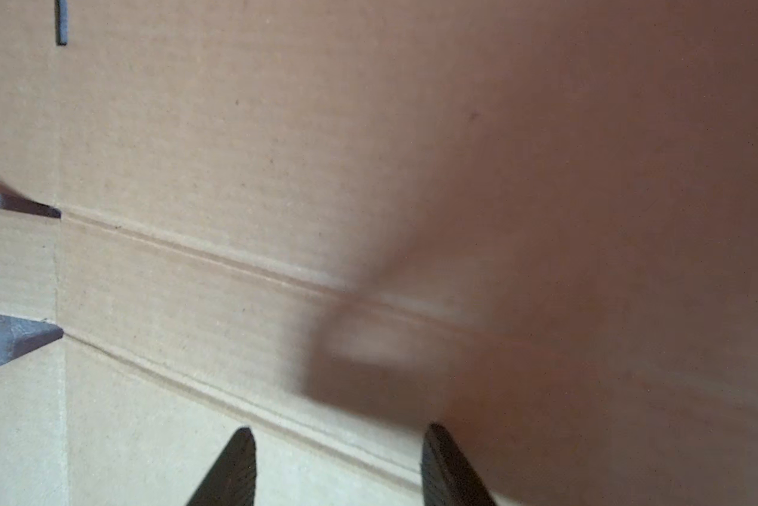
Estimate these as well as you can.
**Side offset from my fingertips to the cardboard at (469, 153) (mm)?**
For the cardboard at (469, 153): 31 mm to the right.

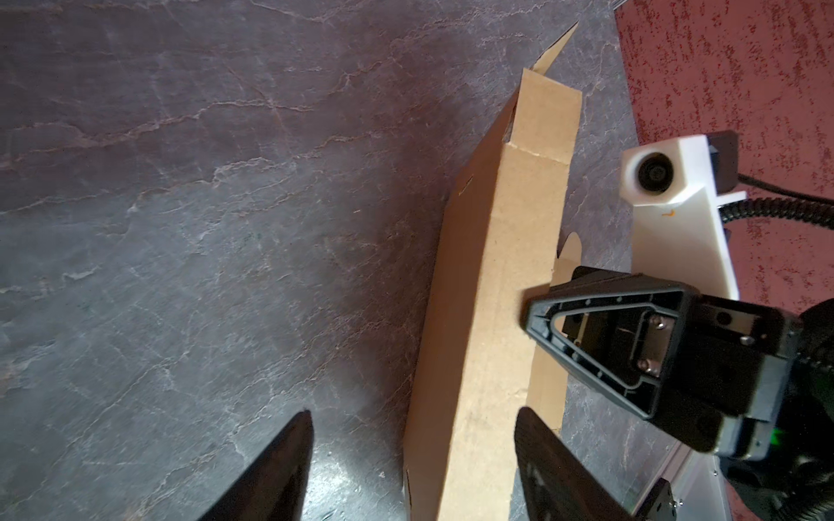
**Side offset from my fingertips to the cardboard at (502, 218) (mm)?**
For the cardboard at (502, 218): 44 mm to the right.

